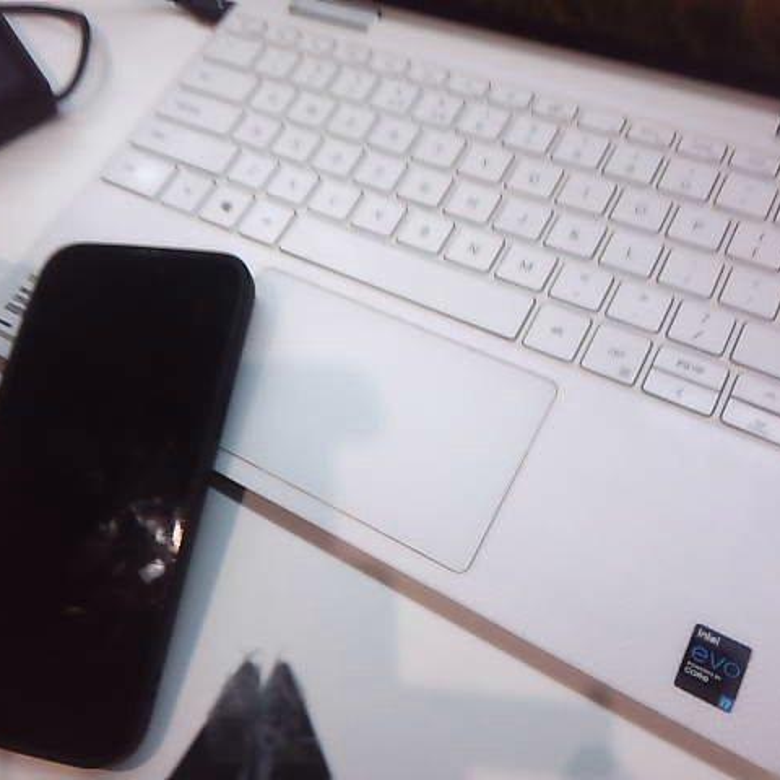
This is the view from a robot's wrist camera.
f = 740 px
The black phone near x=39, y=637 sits 148 mm from the gripper's fingertips.
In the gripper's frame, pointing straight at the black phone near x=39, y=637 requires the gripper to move down.
